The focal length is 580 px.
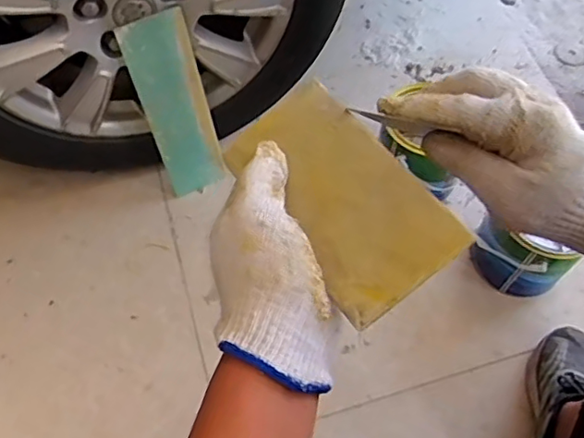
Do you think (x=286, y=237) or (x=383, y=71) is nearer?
(x=286, y=237)

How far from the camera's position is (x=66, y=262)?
978mm

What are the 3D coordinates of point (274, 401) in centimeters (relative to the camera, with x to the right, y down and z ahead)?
(-0.9, 9.7, 31.2)

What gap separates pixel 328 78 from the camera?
4.051 feet

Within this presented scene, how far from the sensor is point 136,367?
89.9cm

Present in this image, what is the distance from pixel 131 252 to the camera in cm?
98.5

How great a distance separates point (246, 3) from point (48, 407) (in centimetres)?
66.9

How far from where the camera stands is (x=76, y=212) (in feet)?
3.34

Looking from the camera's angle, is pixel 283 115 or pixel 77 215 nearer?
pixel 283 115

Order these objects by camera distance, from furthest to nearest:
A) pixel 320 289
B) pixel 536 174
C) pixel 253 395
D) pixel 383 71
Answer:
pixel 383 71 → pixel 536 174 → pixel 320 289 → pixel 253 395

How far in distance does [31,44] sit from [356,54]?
2.265ft

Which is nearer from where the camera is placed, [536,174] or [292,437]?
[292,437]

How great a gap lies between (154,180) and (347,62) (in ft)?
1.62

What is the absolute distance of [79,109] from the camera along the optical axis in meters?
0.90

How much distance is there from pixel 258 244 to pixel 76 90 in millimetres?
660

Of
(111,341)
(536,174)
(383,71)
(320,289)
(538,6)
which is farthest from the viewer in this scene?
(538,6)

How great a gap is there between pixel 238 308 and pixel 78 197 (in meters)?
0.79

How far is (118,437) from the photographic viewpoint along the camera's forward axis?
33.18 inches

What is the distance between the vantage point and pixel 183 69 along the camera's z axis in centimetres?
88.6

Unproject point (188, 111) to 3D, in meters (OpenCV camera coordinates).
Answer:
(-0.167, -0.173, 0.939)

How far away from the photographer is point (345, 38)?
4.194 feet

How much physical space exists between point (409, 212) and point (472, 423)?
645mm

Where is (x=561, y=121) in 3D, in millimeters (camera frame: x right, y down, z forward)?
(175, -63, 379)
